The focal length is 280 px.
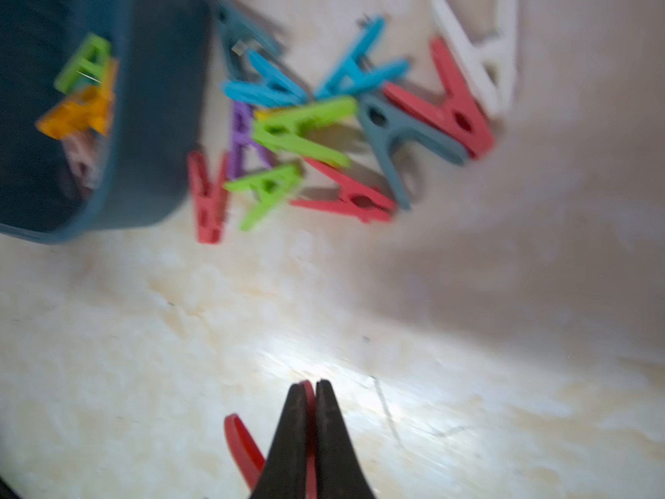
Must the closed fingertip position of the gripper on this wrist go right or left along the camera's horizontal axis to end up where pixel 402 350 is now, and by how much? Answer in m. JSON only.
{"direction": "right", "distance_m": 0.042}

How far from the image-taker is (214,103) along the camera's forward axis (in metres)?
0.177

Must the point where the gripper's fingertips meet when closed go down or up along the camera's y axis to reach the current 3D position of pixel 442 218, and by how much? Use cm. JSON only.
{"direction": "up", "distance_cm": 6.3}

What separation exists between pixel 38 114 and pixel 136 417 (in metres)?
0.232

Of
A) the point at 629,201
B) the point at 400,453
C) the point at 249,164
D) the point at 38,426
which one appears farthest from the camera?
the point at 38,426

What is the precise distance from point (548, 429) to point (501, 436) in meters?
0.019

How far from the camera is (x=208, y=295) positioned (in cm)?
18.4

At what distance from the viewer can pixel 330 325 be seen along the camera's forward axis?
0.160 m

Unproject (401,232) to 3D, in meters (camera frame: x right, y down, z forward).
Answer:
(0.035, -0.009, 0.147)

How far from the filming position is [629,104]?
0.121 meters

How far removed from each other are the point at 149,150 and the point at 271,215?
0.072 metres

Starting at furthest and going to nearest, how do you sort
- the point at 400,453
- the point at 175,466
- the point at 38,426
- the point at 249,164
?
the point at 38,426 > the point at 175,466 > the point at 249,164 > the point at 400,453

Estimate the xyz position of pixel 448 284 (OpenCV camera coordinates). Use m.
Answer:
(0.056, 0.016, 0.142)

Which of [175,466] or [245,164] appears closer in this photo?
[245,164]

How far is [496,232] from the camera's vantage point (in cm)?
13.5

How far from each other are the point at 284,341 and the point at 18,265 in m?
0.286

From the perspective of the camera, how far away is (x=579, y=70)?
12.5 centimetres

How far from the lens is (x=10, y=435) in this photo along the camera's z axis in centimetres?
25.6

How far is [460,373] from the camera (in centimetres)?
14.1

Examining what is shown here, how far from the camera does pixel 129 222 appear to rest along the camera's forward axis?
6.22 inches

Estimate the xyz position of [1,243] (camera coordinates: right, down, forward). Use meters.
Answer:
(-0.331, -0.006, 0.257)

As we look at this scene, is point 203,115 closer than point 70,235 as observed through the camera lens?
No

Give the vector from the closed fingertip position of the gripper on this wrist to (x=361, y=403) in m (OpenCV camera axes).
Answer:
(0.021, 0.029, 0.060)

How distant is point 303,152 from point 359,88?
0.042m

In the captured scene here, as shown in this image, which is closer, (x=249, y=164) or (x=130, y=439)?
(x=249, y=164)

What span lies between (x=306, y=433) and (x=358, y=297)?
84 mm

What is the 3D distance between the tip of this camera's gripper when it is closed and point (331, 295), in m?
0.068
